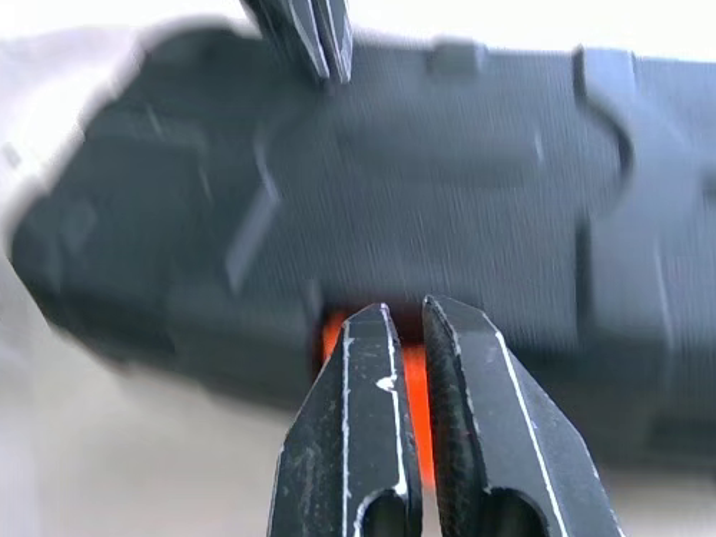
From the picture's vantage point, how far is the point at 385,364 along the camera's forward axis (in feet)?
0.235

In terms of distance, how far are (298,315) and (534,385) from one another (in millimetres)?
73

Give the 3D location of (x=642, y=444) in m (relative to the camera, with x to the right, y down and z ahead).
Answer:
(0.070, 0.043, 0.139)

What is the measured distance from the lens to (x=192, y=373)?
163 mm

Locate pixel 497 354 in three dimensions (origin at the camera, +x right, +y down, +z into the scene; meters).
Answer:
(0.018, 0.011, 0.072)

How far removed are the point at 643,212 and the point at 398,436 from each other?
0.348ft

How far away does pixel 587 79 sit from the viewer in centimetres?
17.0

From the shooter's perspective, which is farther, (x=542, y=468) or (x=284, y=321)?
(x=284, y=321)

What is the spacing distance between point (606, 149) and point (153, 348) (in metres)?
0.136

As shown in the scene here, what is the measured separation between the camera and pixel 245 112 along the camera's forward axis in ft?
0.586

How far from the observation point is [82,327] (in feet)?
0.539

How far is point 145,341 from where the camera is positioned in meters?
0.157

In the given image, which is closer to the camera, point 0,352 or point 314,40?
point 314,40

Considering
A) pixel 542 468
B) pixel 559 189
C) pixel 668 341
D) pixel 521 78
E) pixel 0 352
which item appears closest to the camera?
pixel 542 468

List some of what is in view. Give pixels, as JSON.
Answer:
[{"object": "latch", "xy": [331, 335]}]

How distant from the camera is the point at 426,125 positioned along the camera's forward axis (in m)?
0.165

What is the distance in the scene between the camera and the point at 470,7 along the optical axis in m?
0.286

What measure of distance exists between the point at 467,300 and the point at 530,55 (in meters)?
0.098
